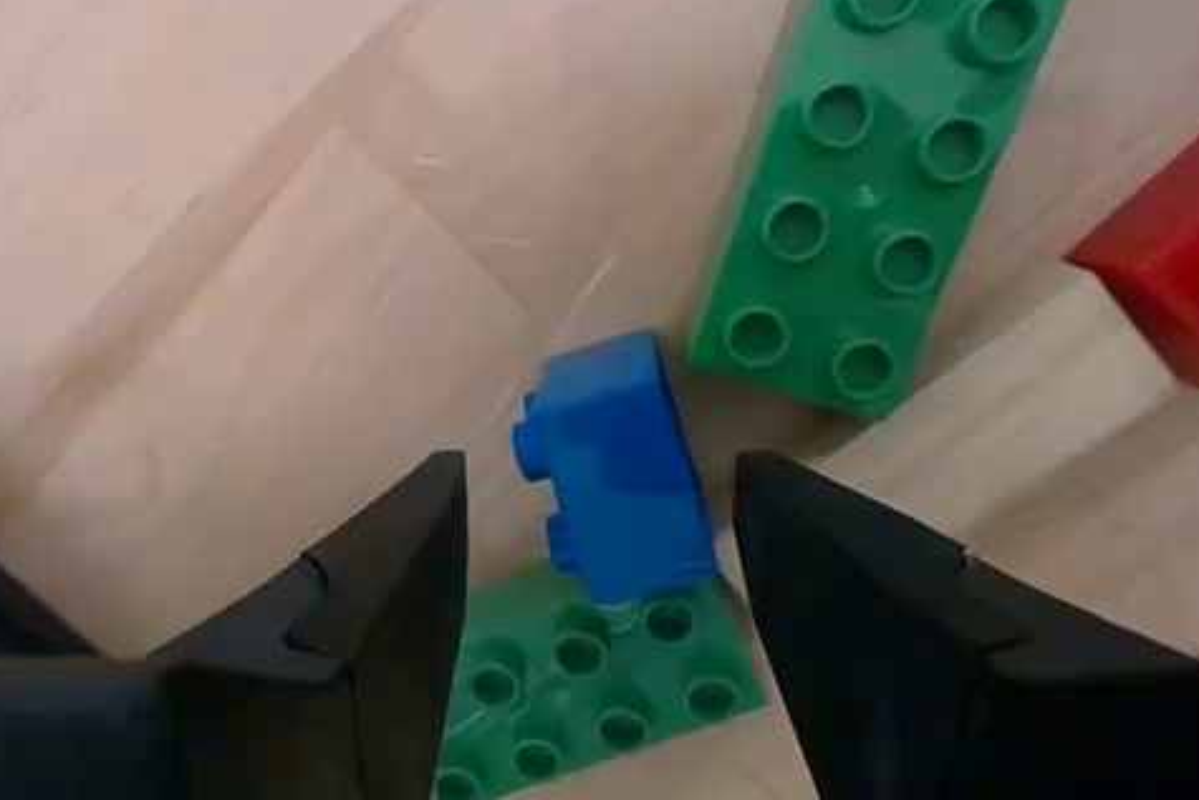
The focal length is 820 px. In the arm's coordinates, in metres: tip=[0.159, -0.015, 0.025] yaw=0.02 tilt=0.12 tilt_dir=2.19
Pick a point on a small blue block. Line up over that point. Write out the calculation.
Small blue block: at (617, 478)
Spot straight below the gripper: (590, 474)
Offset right in the image ≈ 0.004 m
Offset up in the image ≈ 0.000 m
Image right, in the arm's axes = (cos(yaw), sin(yaw)) = (cos(0.02), sin(0.02)) = (1.000, 0.020)
Image up, in the arm's axes = (-sin(yaw), cos(yaw)) = (-0.020, 1.000)
Move = offset right × image right + offset up × image up = 0.004 × (1.000, 0.020) + 0.000 × (-0.020, 1.000) = (0.004, 0.000) m
Goal = tip + move = (0.159, -0.015) + (0.004, 0.000) = (0.163, -0.015) m
Length of the move = √(0.004² + 0.000²) = 0.004 m
Lined up before the move (within 0.02 m)? 0.004 < 0.02, so yes
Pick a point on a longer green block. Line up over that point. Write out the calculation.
Longer green block: at (884, 170)
Spot straight below the gripper: (590, 474)
Offset right in the image ≈ 0.040 m
Offset up in the image ≈ 0.042 m
Image right, in the arm's axes = (cos(yaw), sin(yaw)) = (cos(0.02), sin(0.02)) = (1.000, 0.020)
Image up, in the arm's axes = (-sin(yaw), cos(yaw)) = (-0.020, 1.000)
Move = offset right × image right + offset up × image up = 0.040 × (1.000, 0.020) + 0.042 × (-0.020, 1.000) = (0.039, 0.043) m
Goal = tip + move = (0.159, -0.015) + (0.039, 0.043) = (0.198, 0.028) m
Length of the move = √(0.039² + 0.043²) = 0.058 m
Lined up before the move (within 0.02 m)? 0.058 ≥ 0.02, so no
